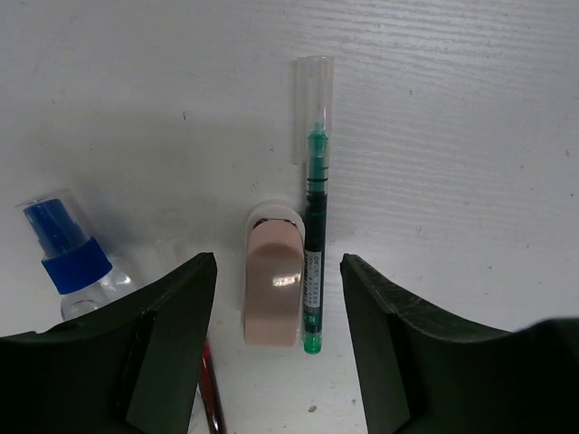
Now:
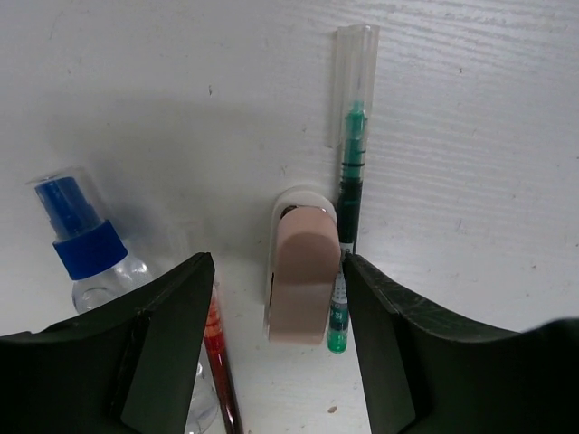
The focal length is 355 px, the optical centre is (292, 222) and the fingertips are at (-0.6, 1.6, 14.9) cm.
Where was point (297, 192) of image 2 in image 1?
[267, 206]
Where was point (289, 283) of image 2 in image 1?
[260, 290]
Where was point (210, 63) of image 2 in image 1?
[184, 91]
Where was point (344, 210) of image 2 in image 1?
[311, 221]
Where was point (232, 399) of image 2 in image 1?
[216, 401]
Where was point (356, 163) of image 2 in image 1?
[320, 178]
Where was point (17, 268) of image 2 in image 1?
[7, 284]
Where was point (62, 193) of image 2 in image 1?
[50, 214]
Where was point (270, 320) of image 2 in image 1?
[246, 326]
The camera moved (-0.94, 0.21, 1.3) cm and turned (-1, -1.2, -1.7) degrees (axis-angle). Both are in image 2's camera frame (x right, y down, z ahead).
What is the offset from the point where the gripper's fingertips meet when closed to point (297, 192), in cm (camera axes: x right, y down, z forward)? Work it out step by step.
Match in image 1: (267, 206)
Lens distortion: small
Without the rotation = (267, 206) rotated by (1, 1.2, 1.7) degrees = (275, 199)
Parallax in x = 275 - 297 = -22 px
Pixels from centre = 275 - 292 = -17 px
Depth = (focal length * move right - pixels from centre * move ahead) / parallax = (355 * (-0.94) - (-17) * 1.3) / (-22) = (-333.7 - (-22.1)) / (-22) = -311.6 / (-22) = 14.2 cm
Right of the camera = (x - centre x) * depth / focal length = (297 - 292) * 14.2 / 355 = 0.2 cm
Down from the camera = (y - centre y) * depth / focal length = (192 - 222) * 14.2 / 355 = -1.2 cm
From the fingertips = (right, down, depth) - fingertips = (0.2, -1.2, 14.2) - (-0.6, 1.6, 14.9) = (0.8, -2.8, -0.7) cm
Between the fingers? no
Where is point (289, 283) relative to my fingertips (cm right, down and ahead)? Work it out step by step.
Match in image 1: (260, 290)
Lens distortion: small
Without the rotation = (260, 290) rotated by (1, 1.2, 1.7) degrees = (266, 283)
Parallax in x = 266 - 289 = -23 px
Pixels from centre = 266 - 292 = -26 px
Depth = (focal length * move right - pixels from centre * move ahead) / parallax = (355 * (-0.94) - (-26) * 1.3) / (-23) = (-333.7 - (-33.8)) / (-23) = -299.9 / (-23) = 13.0 cm
Right of the camera = (x - centre x) * depth / focal length = (289 - 292) * 13.0 / 355 = -0.1 cm
Down from the camera = (y - centre y) * depth / focal length = (283 - 222) * 13.0 / 355 = 2.2 cm
From the fingertips = (right, down, depth) - fingertips = (-0.1, 2.2, 13.0) - (-0.6, 1.6, 14.9) = (0.5, 0.6, -1.9) cm
Between the fingers? maybe
